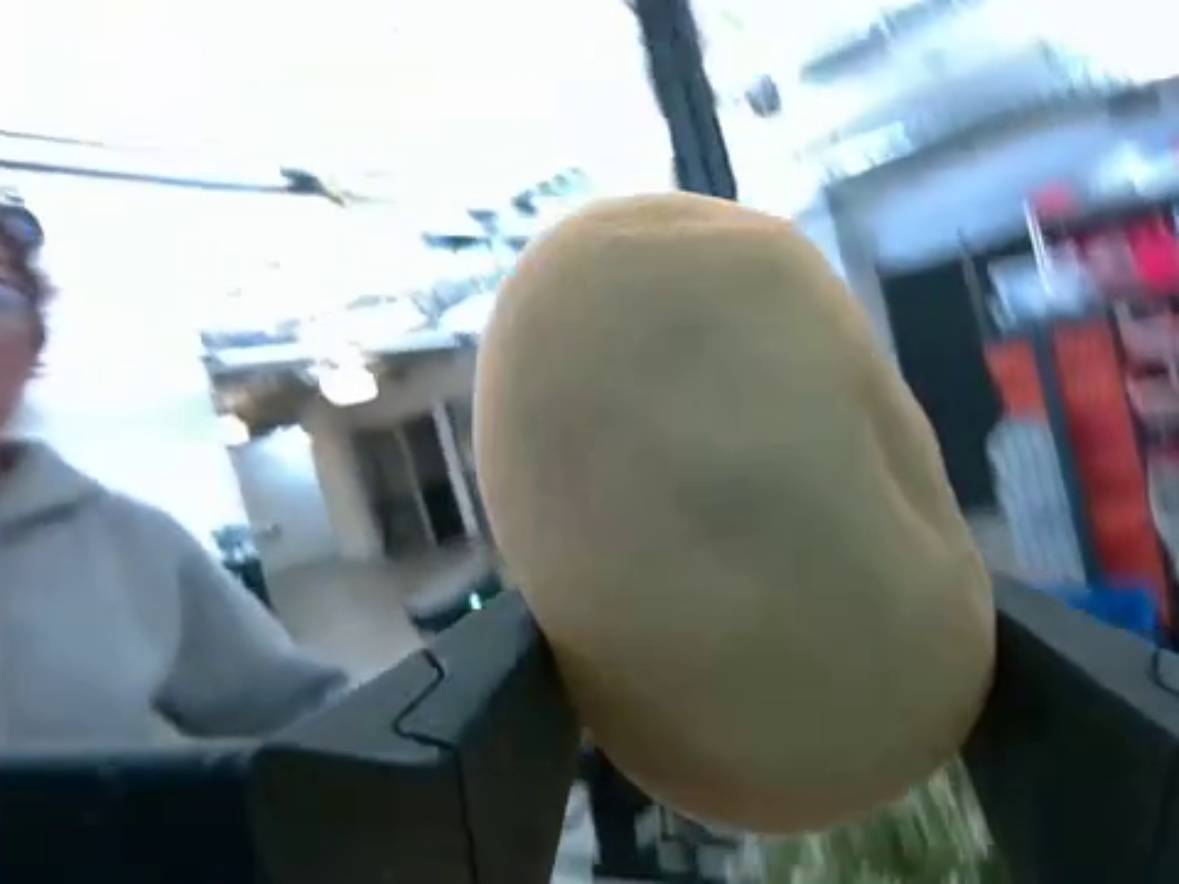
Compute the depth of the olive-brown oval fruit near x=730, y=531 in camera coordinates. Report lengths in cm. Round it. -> Depth: 8 cm.
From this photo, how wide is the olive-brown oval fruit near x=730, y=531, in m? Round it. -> Close to 0.05 m.
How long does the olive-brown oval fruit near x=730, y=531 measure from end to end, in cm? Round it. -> 7 cm end to end.
